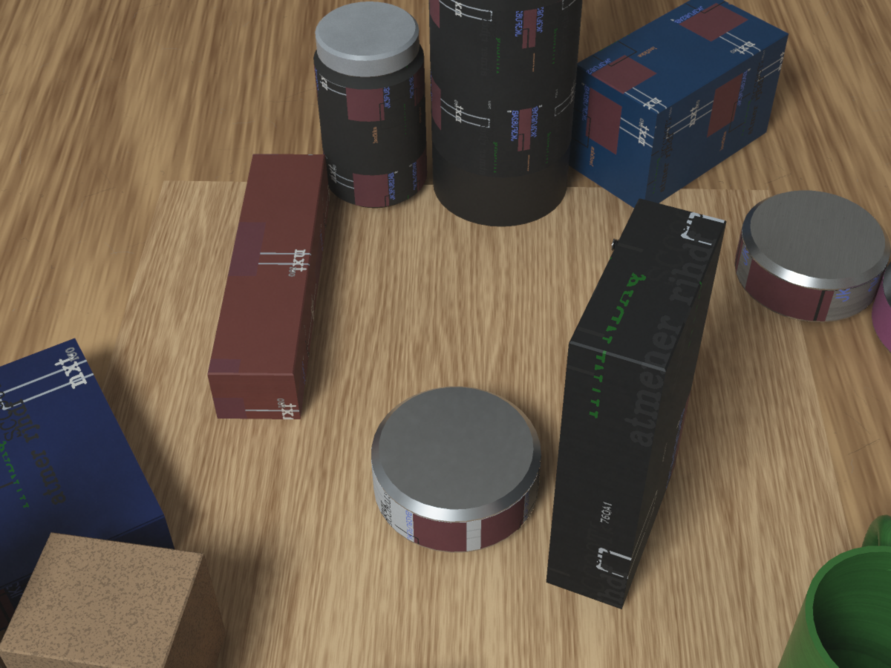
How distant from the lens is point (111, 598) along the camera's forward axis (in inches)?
20.13

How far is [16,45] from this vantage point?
91.9cm

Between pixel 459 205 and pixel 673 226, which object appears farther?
pixel 459 205

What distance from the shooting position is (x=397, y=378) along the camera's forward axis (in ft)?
2.25

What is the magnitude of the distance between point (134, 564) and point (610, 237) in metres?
0.37

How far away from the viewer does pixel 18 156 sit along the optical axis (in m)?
0.83

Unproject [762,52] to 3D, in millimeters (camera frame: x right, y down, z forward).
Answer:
(199, -177, 768)

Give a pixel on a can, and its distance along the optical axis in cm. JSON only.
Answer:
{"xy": [811, 256], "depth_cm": 70.0}

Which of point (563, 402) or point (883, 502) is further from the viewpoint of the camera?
point (883, 502)

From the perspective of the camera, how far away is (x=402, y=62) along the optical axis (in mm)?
711

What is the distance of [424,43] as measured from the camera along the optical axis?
0.92 meters

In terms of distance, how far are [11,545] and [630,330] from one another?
31.1cm

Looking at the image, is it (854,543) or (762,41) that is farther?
(762,41)

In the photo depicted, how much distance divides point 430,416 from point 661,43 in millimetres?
305

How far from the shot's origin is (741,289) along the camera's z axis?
73.2 centimetres

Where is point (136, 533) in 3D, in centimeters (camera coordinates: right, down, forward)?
(-14.7, 9.5, 58.5)

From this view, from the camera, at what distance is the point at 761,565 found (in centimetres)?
60.1

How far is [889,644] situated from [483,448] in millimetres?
207
